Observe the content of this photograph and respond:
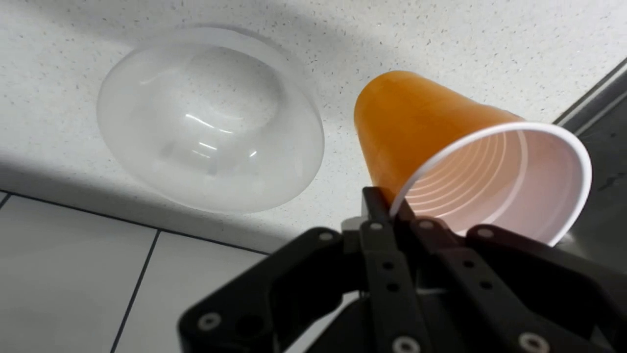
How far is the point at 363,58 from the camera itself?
0.357 metres

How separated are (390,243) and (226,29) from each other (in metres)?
0.298

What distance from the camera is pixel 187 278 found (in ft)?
1.760

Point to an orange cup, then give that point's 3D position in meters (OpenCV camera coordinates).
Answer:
[411,127], at (0.044, -0.022, 0.165)

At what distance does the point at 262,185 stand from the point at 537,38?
30.9 cm

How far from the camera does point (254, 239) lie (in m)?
0.594

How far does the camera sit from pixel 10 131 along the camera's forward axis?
442mm

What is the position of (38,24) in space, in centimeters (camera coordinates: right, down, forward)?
(-26.5, -14.6, 34.4)

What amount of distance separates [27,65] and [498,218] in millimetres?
464

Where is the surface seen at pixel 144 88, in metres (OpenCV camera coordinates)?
(-0.158, -0.082, 0.332)

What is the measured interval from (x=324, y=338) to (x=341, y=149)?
0.368 m

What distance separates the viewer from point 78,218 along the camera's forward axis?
52.9 centimetres

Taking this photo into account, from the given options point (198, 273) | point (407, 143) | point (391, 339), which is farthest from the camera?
point (198, 273)

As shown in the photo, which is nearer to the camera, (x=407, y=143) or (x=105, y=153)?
(x=407, y=143)

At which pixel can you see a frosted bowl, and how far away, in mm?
(210, 127), 413 mm

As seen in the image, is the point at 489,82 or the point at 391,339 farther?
the point at 489,82

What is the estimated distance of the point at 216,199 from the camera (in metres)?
0.407

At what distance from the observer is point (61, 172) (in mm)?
493

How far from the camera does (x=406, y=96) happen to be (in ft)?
0.629
